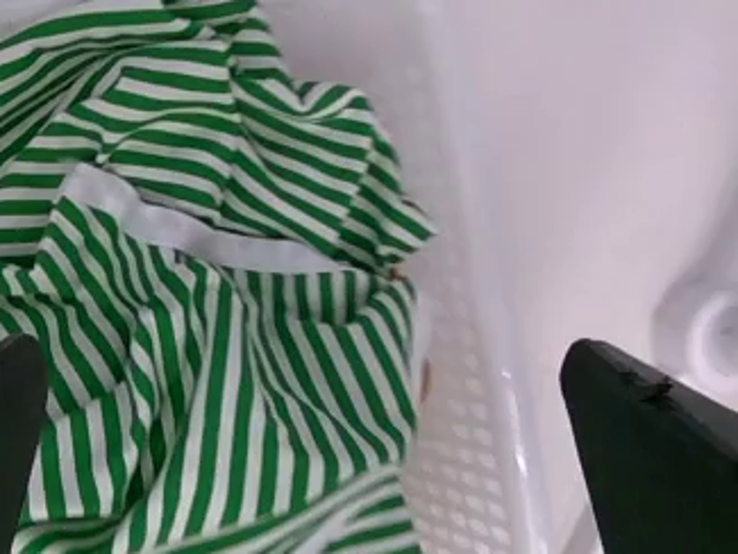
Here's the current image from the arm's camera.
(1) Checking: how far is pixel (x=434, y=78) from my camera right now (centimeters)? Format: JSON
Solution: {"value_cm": 33.1}
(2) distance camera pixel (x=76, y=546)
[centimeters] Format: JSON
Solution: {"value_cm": 26.5}
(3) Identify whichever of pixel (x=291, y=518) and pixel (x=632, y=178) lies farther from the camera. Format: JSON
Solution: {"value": "pixel (x=632, y=178)"}
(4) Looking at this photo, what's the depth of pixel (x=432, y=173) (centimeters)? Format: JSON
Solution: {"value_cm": 34.4}
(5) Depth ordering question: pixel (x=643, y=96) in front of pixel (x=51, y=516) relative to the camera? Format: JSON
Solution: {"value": false}
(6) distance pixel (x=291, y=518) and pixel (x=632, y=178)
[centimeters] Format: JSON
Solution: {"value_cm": 28.4}
